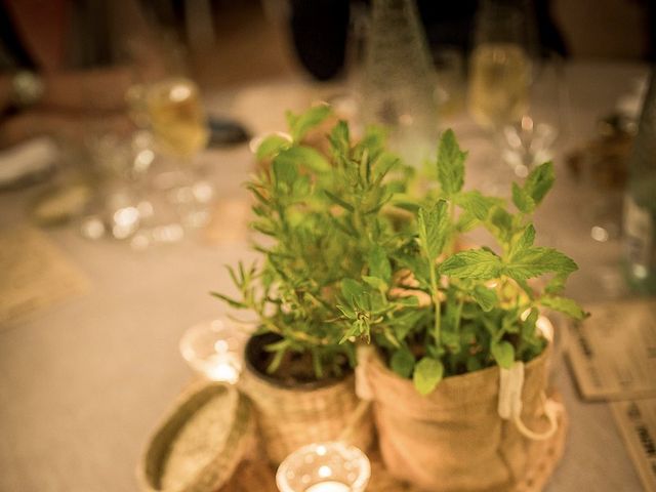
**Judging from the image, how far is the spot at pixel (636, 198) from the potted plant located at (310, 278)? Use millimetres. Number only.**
344

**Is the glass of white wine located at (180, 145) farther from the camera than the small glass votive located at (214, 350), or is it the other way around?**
glass of white wine

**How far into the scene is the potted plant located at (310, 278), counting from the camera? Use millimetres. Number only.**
653

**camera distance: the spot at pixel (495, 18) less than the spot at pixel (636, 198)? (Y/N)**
N.

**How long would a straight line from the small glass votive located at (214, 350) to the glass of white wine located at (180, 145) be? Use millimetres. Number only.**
331

